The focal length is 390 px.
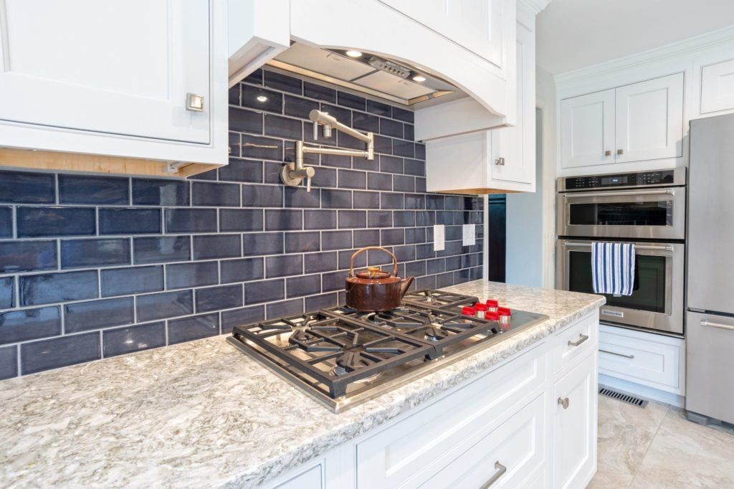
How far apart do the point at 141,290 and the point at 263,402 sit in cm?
52

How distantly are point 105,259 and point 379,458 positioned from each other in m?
0.81

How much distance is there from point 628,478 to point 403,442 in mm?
1783

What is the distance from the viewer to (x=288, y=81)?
130 cm

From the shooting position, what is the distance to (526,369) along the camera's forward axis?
122 cm

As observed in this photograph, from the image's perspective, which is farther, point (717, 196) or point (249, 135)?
point (717, 196)

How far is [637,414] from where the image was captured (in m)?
2.49

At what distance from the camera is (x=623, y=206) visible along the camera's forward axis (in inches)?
103

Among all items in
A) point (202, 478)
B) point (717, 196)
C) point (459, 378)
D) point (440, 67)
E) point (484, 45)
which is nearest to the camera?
point (202, 478)

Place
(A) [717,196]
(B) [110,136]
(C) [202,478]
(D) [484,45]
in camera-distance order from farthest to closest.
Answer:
(A) [717,196]
(D) [484,45]
(B) [110,136]
(C) [202,478]

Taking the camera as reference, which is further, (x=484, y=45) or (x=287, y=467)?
(x=484, y=45)

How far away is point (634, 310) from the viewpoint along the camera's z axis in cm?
263

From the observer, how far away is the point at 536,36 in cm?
240

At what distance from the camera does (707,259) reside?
7.29 feet

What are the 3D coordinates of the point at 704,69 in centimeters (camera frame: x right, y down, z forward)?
(208, -108, 238)

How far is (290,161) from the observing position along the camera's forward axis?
1.31m

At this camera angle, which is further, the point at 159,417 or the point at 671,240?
the point at 671,240

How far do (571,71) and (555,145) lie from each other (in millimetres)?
539

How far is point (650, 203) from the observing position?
2.50 m

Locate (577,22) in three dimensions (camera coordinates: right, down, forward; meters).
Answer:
(1.20, -1.27, 2.21)

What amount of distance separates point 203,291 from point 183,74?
617 millimetres

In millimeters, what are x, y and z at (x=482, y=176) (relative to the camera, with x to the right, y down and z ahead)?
(497, -296, 1672)

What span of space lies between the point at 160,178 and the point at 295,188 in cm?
43
